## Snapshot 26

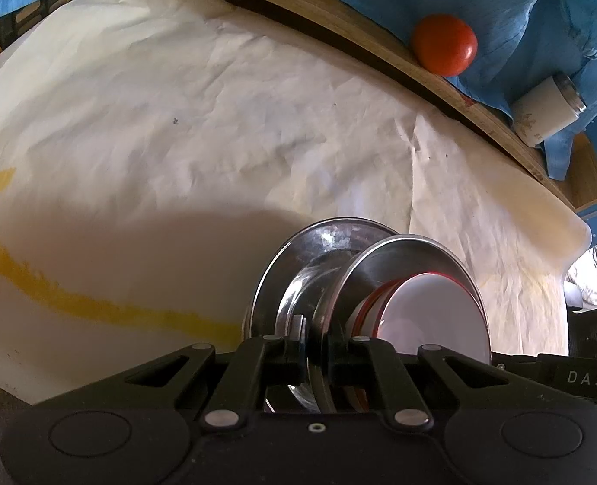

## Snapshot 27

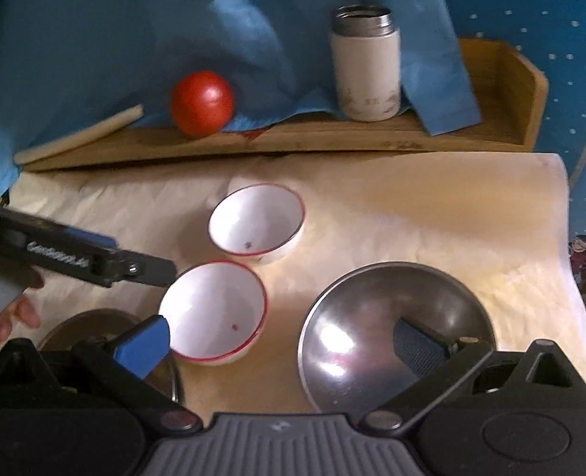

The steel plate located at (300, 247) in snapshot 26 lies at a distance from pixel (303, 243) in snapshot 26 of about 0.3 cm.
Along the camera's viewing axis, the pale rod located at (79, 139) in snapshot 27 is 40.2 cm out.
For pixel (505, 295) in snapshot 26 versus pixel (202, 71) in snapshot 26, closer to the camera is pixel (202, 71) in snapshot 26.
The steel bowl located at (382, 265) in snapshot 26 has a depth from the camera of 16.6 cm.
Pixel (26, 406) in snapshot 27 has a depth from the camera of 4.8 cm.
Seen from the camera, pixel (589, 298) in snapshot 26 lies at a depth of 116.8 cm.
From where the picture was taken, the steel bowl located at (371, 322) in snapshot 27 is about 22.2 cm away.
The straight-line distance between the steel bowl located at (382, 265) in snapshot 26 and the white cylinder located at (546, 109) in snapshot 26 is 35.0 cm.
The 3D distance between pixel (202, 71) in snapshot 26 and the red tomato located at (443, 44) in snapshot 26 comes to 23.8 cm.
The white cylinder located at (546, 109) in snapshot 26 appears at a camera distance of 29.4 cm.
